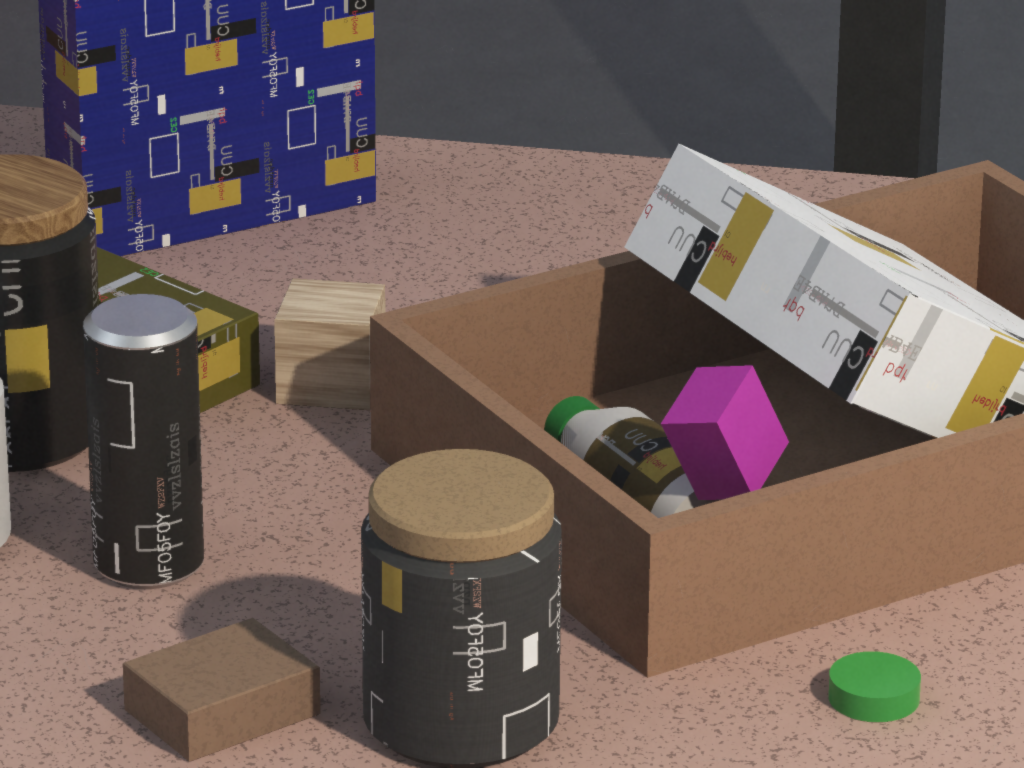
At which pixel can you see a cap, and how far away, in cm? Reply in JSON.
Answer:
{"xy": [874, 686], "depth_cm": 197.0}

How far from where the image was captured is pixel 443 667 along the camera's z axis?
6.234 ft

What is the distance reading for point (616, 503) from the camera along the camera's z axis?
1993 millimetres

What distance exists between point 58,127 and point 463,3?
2.27 meters

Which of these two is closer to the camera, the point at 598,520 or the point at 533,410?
the point at 598,520

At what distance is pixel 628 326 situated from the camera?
2.24 metres

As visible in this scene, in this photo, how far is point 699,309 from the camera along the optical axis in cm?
226.0

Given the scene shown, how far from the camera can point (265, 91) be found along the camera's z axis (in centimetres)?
240.1

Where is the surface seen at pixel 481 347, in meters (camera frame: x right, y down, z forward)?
(-0.015, -0.018, 2.195)

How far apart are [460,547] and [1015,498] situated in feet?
1.09

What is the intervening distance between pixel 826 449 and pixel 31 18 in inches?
98.97

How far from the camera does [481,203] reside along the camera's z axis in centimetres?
246.6

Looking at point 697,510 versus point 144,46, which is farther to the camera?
point 144,46

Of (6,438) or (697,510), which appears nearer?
(697,510)

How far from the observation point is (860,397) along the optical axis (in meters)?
2.05

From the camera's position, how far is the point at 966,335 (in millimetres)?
2066

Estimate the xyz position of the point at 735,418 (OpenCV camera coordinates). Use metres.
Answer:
(0.103, 0.016, 2.018)

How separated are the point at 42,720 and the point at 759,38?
2.67 meters
